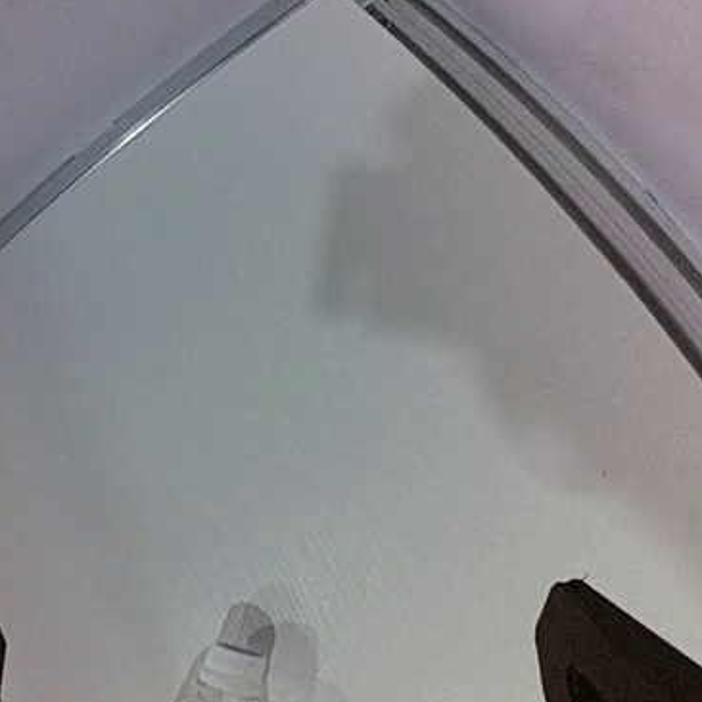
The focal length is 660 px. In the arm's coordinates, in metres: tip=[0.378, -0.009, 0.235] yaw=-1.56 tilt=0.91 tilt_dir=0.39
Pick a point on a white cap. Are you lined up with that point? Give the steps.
White cap: at (231, 670)
Going straight down, the gripper lands at: (475, 568)
Error right in the image: about -0.132 m
Error up in the image: about -0.052 m
Image right, in the arm's axes = (cos(yaw), sin(yaw)) = (cos(-1.56), sin(-1.56)) = (0.011, -1.000)
Image up, in the arm's axes = (-sin(yaw), cos(yaw)) = (1.000, 0.011)
Move = error right * image right + error up * image up = -0.132 * (0.011, -1.000) + (-0.052) * (1.000, 0.011) = (-0.053, 0.131) m
Goal = tip + move = (0.378, -0.009) + (-0.053, 0.131) = (0.325, 0.122) m
Distance to move = sqrt((-0.053)^2 + 0.131^2) = 0.141 m
Lined up (within 0.02 m)? 0.141 >= 0.02, so no
